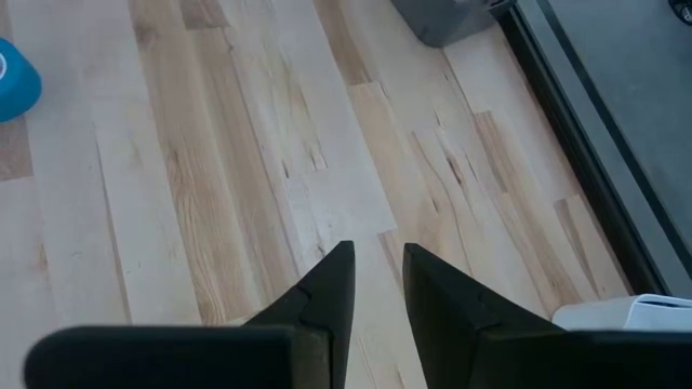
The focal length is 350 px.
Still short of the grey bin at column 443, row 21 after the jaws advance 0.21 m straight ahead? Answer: Yes
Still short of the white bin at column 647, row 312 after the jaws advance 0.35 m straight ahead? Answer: No
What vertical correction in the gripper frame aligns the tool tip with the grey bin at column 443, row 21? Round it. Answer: The up/down offset of the grey bin at column 443, row 21 from the tool axis, in gripper coordinates, is 10 cm up.
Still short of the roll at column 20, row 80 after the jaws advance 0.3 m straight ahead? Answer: No
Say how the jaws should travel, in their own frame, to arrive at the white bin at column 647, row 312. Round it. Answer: Move 24 cm to the right, 14 cm down and 14 cm forward.
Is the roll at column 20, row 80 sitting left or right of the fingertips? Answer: I'd say left.
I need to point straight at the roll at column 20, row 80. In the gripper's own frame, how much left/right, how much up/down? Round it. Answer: To line the gripper up with the roll at column 20, row 80 in its own frame, it should move 25 cm to the left and 4 cm up.
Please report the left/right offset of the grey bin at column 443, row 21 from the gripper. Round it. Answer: Roughly 9 cm to the right.
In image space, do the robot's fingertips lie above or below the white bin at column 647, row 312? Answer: The robot's fingertips appear above the white bin at column 647, row 312 in the image.
